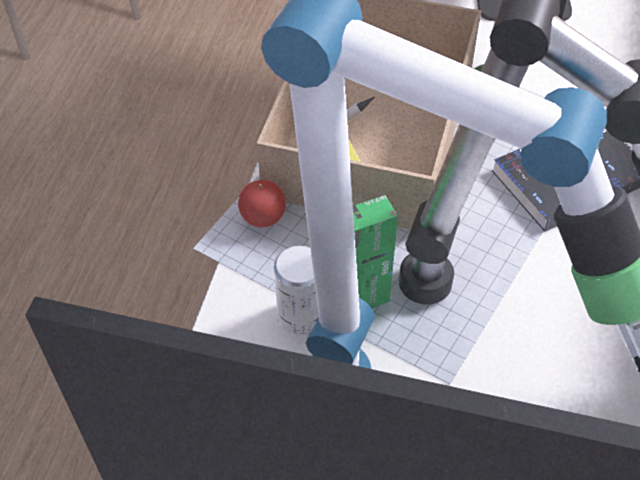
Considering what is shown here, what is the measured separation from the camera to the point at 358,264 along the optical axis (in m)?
1.20

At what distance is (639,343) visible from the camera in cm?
89.0

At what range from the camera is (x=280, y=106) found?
1.40 metres

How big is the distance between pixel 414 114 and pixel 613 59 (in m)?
0.63

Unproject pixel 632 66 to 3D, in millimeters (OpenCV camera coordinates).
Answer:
(313, -174, 931)

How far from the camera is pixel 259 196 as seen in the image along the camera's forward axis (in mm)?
1344

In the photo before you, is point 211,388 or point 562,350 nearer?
point 211,388

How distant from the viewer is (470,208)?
1412 millimetres

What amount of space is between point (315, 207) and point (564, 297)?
53.5 centimetres

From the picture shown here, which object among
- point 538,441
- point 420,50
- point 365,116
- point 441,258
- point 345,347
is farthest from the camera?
point 365,116

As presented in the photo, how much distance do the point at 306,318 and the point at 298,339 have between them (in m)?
0.05

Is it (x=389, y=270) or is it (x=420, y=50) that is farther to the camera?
(x=389, y=270)

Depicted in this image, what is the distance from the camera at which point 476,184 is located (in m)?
1.44

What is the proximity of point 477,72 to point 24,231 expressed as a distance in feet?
6.34

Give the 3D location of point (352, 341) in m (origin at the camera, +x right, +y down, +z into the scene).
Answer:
(0.039, 0.121, 1.103)

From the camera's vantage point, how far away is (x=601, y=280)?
2.869ft

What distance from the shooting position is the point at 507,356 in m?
1.26

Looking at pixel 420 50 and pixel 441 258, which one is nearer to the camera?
pixel 420 50

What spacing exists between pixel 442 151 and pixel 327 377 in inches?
25.03

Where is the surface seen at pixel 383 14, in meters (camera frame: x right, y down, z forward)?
(0.107, -0.380, 1.564)

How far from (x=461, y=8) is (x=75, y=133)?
5.055 ft

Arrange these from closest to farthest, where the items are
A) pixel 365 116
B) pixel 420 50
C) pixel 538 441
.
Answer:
pixel 538 441 → pixel 420 50 → pixel 365 116

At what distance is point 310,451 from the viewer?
868 millimetres
